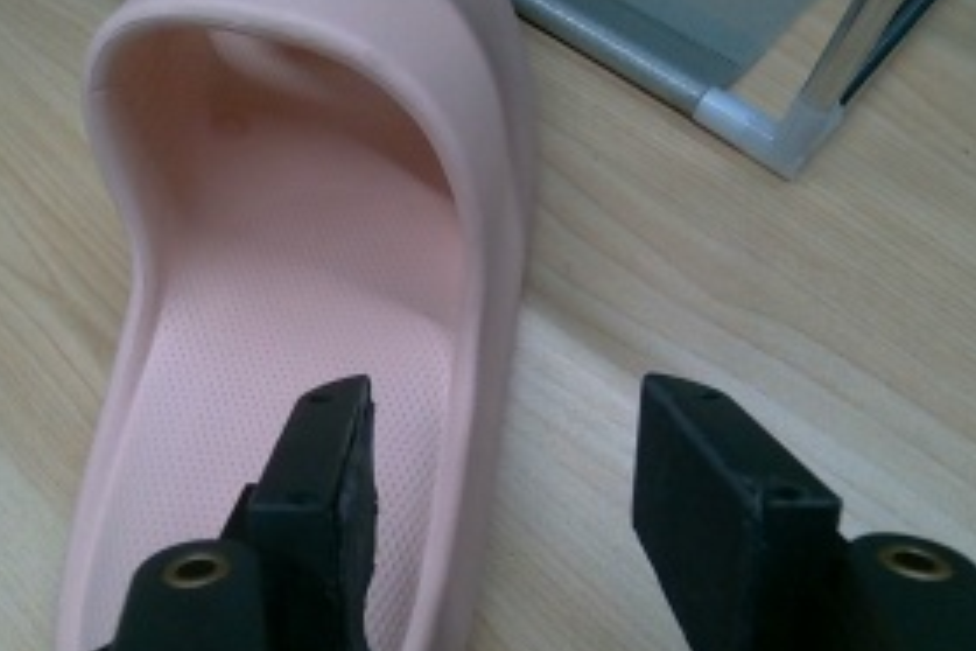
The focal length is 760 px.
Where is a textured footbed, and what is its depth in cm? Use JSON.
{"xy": [302, 225], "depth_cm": 19.8}
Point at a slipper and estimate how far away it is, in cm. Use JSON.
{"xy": [306, 110], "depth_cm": 22.1}
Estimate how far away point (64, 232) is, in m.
0.223
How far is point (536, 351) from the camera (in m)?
0.205
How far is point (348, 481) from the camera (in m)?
0.083
